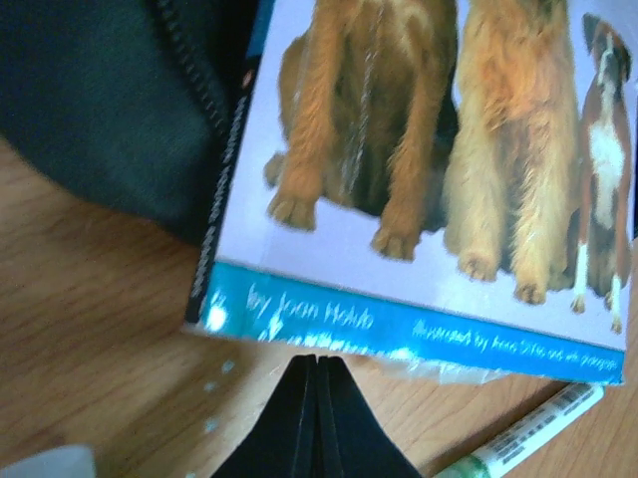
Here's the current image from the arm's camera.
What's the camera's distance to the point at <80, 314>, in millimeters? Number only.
90
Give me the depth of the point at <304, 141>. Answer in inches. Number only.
2.9
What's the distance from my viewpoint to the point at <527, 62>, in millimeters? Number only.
116
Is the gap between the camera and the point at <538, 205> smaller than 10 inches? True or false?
true
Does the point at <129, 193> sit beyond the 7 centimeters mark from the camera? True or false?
true
